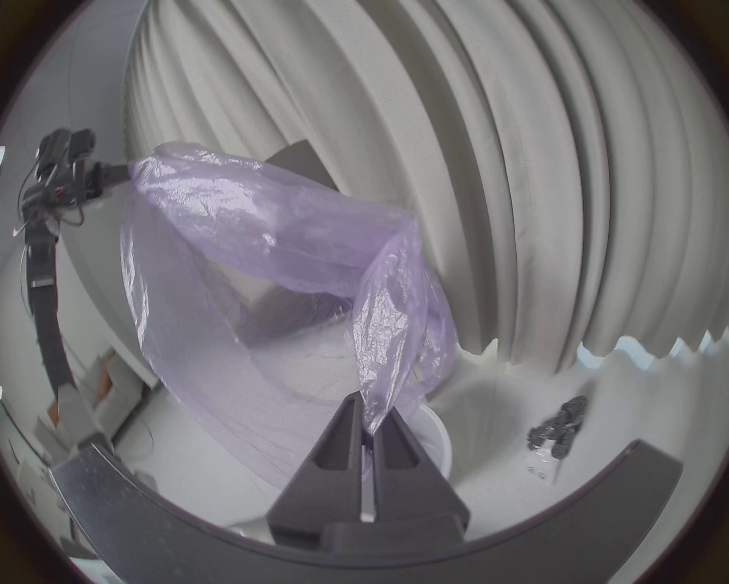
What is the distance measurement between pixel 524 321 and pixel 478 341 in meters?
0.166

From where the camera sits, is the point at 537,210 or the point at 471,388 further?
the point at 471,388

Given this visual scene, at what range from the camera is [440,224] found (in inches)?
15.97

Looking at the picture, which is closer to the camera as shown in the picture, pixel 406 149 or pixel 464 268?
pixel 406 149

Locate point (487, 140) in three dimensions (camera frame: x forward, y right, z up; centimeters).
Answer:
(22.4, 18.9, 23.4)

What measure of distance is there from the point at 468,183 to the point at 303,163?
47.0cm

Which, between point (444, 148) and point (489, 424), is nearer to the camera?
point (444, 148)

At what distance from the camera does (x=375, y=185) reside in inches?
16.21

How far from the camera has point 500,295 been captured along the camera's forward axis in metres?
0.385

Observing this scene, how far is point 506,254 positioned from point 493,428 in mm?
430

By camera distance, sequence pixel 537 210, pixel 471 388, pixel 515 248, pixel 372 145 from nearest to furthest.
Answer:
pixel 537 210
pixel 515 248
pixel 372 145
pixel 471 388

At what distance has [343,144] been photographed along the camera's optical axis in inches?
14.21

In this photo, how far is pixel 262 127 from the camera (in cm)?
49.7

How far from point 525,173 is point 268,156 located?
72.5 centimetres

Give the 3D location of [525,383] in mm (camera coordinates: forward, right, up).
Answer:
(432, 456, -256)

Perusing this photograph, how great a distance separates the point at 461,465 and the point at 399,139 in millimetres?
761

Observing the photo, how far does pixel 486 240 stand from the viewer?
35.9 centimetres

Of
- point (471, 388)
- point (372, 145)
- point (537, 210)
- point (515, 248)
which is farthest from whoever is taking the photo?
point (471, 388)

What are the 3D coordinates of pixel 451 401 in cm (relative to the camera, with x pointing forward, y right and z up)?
(50.4, 25.4, -31.7)

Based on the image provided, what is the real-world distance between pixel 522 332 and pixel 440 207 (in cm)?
35.7

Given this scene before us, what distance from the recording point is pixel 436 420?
28.0cm

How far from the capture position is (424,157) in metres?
0.318

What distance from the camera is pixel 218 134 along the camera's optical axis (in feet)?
1.738
